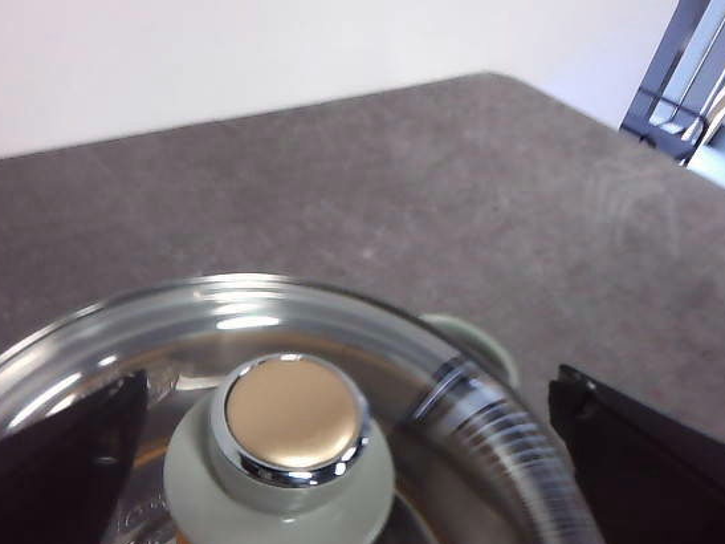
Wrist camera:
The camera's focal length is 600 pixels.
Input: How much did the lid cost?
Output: The photo can't show what the lid cost.
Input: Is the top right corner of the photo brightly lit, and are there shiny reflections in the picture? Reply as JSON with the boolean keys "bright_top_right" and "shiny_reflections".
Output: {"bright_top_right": true, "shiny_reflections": true}
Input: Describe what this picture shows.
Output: A close view of a glass lid with a pale green-grey knob topped by a gold-coloured disc, in front of a grey-brown surface and a white wall, with dark gripper fingers at the left and right.
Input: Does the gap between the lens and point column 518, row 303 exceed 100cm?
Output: no
